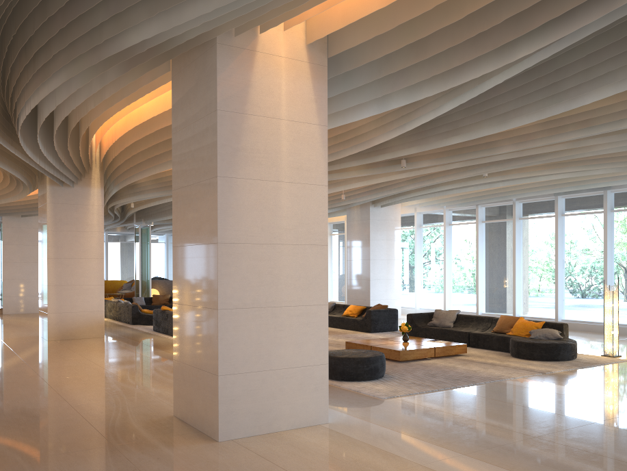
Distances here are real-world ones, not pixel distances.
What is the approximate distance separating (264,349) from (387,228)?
1359 centimetres

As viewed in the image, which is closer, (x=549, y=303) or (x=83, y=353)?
(x=83, y=353)

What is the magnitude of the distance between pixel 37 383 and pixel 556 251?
42.0 ft

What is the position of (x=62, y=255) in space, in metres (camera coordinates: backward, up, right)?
(-13.99, -0.45, -5.75)

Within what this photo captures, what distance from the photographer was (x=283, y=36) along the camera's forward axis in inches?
245

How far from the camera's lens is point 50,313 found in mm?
13785

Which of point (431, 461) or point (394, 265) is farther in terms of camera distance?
point (394, 265)

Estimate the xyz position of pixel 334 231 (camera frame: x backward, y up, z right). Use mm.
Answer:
(-25140, 148, 879)

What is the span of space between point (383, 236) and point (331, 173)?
265 inches

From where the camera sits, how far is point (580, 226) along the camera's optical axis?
15622 millimetres

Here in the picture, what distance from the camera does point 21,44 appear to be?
243 inches

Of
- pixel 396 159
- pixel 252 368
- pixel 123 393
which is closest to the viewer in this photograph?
pixel 252 368

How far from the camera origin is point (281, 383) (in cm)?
601

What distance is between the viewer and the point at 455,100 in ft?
23.4

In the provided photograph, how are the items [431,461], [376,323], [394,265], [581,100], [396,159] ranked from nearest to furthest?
1. [431,461]
2. [581,100]
3. [396,159]
4. [376,323]
5. [394,265]

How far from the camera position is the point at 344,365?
8519 mm

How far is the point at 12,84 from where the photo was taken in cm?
724

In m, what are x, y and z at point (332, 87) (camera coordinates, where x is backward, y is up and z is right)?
(-7.29, 1.75, 0.23)

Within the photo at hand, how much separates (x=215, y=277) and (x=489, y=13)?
3361 mm

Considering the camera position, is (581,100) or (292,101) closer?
(292,101)

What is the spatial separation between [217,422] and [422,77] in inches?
159

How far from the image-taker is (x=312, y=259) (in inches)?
247

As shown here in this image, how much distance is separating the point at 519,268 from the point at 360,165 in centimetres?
734
